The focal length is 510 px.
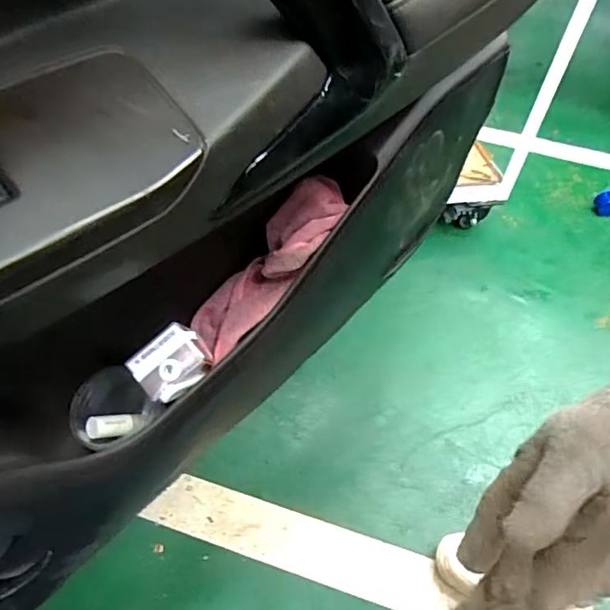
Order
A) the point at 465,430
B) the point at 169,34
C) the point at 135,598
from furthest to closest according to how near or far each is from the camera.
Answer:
1. the point at 465,430
2. the point at 135,598
3. the point at 169,34

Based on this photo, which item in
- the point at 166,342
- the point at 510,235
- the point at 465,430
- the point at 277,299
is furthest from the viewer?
the point at 510,235

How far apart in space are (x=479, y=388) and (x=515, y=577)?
34.27 inches

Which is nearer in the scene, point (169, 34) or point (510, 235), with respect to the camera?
point (169, 34)

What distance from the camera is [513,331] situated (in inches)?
50.07

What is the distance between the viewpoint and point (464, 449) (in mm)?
1054

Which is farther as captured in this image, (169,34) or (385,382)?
(385,382)

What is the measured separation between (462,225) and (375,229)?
1048 millimetres

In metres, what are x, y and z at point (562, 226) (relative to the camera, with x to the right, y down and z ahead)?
(0.800, -0.243, 1.575)

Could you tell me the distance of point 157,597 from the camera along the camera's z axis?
33.11 inches

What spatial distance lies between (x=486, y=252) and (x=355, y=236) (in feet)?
3.534

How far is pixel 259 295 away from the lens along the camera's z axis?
0.453 m

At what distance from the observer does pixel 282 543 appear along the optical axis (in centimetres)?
91.5

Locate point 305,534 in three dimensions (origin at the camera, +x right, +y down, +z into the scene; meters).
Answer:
(0.001, 0.419, 0.930)

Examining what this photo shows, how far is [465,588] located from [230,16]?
92.5cm

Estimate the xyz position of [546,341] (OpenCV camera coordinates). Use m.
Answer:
(0.601, 0.090, 1.261)

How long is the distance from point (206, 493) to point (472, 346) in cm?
70.1

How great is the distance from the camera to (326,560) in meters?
0.905

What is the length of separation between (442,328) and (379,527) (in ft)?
1.698

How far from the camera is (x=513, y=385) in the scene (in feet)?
3.824

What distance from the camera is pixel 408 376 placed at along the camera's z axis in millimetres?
1164

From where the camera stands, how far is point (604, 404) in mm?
292

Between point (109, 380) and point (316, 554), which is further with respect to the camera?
point (316, 554)
